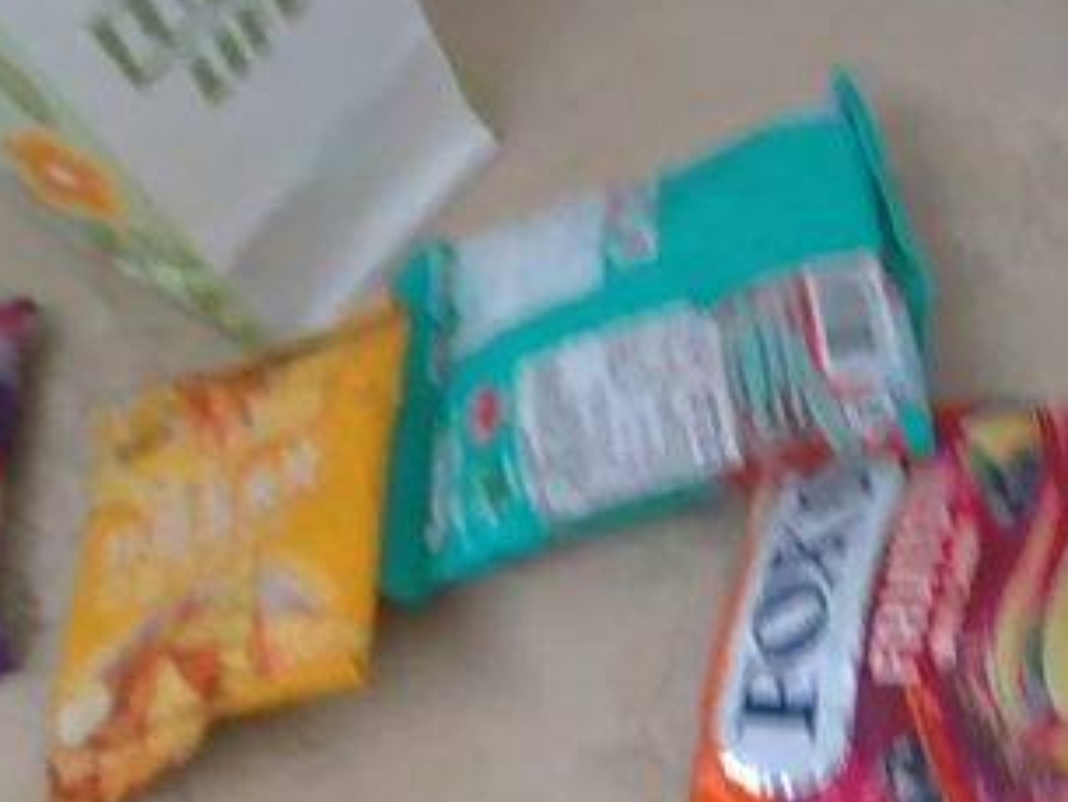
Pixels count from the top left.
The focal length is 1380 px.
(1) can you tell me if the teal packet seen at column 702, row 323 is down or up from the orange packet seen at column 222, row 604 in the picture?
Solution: up
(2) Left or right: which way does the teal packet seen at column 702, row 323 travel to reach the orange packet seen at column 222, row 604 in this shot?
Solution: left
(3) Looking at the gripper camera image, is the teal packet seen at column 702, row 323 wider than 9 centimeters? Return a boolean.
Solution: true
